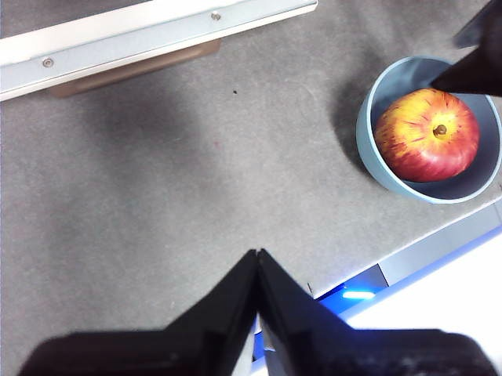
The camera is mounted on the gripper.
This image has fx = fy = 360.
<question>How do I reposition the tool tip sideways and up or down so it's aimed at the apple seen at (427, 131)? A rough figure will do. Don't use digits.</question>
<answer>thirteen centimetres right and two centimetres up</answer>
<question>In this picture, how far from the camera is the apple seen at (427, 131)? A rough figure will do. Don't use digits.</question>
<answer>twenty-seven centimetres</answer>
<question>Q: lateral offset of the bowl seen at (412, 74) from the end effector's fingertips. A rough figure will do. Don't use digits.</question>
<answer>thirteen centimetres right</answer>
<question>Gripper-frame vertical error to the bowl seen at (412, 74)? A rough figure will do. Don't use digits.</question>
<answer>six centimetres up</answer>
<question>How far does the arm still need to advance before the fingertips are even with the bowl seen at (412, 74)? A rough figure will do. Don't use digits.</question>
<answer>twenty-one centimetres</answer>
